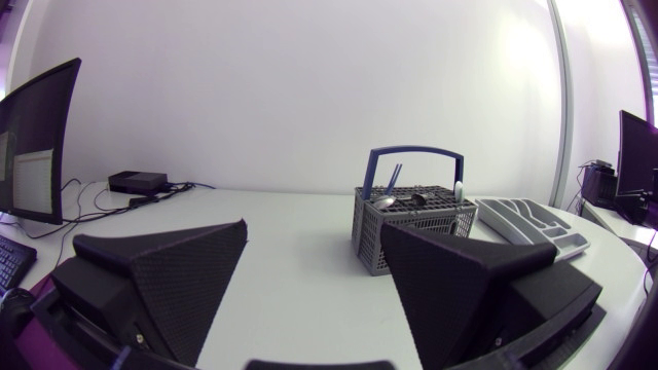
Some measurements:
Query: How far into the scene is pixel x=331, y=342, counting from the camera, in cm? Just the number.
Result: 22.3
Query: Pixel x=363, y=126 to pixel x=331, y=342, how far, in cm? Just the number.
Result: 67.0
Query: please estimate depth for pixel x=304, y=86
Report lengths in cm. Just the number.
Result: 74.3
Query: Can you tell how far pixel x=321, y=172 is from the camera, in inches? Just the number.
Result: 31.6
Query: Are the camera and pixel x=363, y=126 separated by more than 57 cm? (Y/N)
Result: Y
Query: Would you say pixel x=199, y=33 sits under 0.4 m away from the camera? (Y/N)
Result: N
